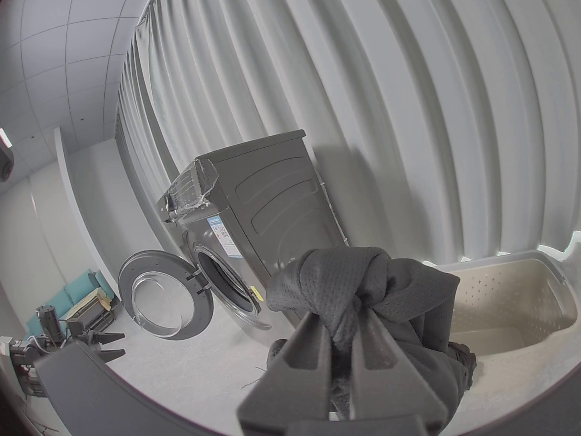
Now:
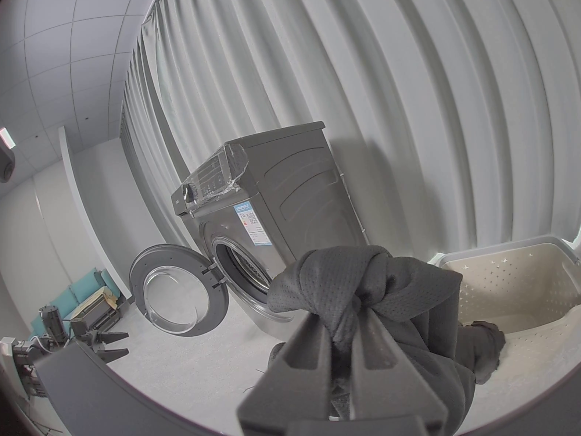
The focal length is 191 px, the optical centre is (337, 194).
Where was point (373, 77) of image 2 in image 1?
[356, 84]
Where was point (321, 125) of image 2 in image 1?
[301, 134]
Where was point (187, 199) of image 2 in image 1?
[169, 208]
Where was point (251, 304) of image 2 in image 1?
[234, 310]
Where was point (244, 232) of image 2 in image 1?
[219, 244]
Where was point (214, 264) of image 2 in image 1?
[198, 270]
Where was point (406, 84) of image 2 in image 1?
[390, 90]
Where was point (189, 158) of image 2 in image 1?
[180, 162]
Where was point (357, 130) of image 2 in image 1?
[341, 137]
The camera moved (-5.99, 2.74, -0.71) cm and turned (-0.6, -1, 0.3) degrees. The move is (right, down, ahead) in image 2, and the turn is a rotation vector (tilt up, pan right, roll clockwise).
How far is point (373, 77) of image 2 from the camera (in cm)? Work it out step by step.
Match in image 1: (356, 84)
Lens distortion: too large to triangulate
Depth by eye ≈ 67.6 cm
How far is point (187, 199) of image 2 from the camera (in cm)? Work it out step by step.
Match in image 1: (169, 208)
Lens distortion: too large to triangulate
Depth by eye ≈ 49.2 cm
